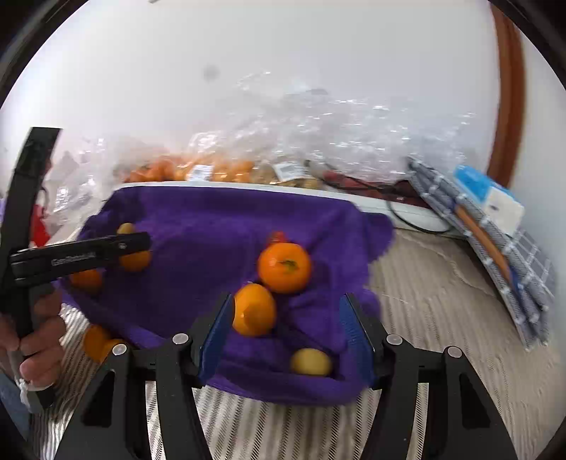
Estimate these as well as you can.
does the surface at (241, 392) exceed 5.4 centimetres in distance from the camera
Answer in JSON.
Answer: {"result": true}
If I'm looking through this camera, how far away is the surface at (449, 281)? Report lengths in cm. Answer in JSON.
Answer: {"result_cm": 19.6}
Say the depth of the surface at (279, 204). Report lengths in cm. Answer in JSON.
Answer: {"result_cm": 26.0}
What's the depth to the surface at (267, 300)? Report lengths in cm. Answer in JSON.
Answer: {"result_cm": 14.4}
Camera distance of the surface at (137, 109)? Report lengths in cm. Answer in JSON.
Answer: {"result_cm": 36.4}
